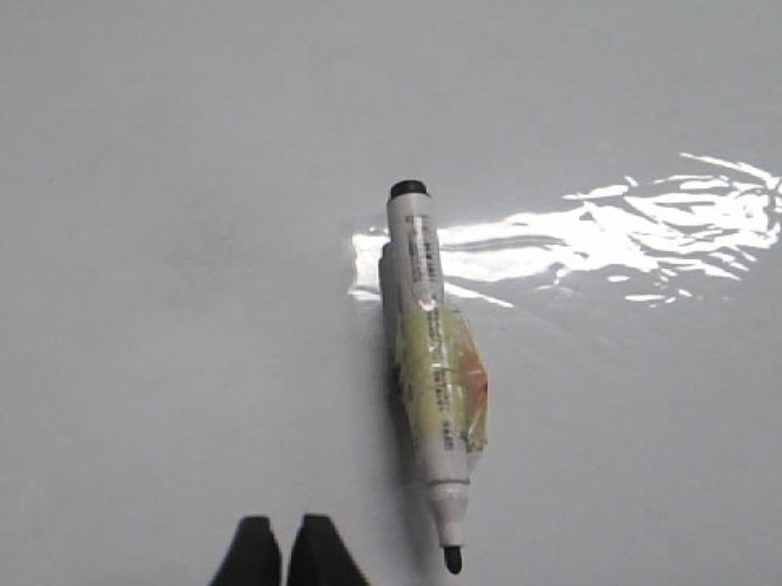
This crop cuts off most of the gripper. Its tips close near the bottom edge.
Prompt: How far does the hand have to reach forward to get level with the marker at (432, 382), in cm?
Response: 12.6 cm

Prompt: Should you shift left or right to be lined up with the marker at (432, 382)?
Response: right

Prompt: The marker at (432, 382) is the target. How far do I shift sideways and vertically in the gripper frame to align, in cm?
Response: right by 4.7 cm; down by 2.3 cm

